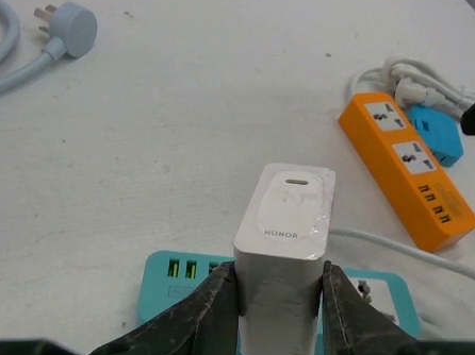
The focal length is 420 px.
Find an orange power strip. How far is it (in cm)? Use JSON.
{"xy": [427, 202], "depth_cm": 34.2}
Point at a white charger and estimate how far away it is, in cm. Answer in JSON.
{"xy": [280, 239], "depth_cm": 12.9}
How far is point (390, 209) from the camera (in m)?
0.366
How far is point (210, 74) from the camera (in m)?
0.375
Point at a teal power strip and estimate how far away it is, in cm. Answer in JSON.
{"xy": [174, 273], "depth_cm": 22.9}
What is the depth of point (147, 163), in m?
0.299
